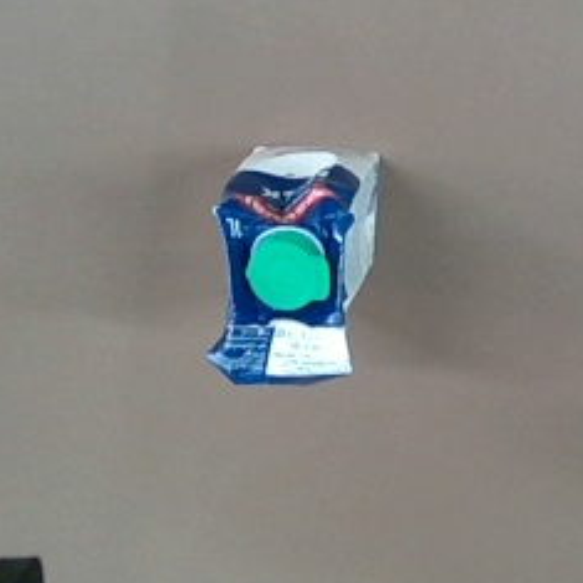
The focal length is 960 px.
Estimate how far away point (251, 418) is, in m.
0.613
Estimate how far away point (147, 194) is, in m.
0.580
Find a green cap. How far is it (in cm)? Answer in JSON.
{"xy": [286, 271], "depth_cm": 39.2}
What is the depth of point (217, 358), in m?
0.399
